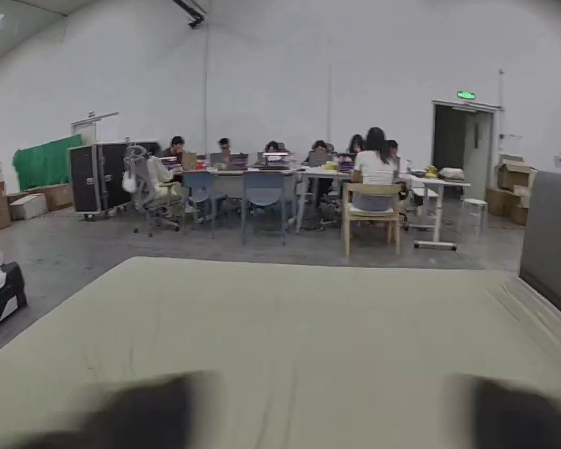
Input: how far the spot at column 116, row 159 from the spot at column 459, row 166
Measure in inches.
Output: Roughly 286.8 inches
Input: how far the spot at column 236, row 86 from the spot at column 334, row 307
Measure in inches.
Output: Roughly 231.1 inches
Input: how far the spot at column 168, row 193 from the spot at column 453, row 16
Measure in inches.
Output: Roughly 250.9 inches
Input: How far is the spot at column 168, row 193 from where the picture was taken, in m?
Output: Roughly 3.846 meters
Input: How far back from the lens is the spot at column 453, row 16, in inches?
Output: Roughly 181.5 inches
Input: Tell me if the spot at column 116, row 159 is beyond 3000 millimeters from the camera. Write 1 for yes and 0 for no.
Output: 1
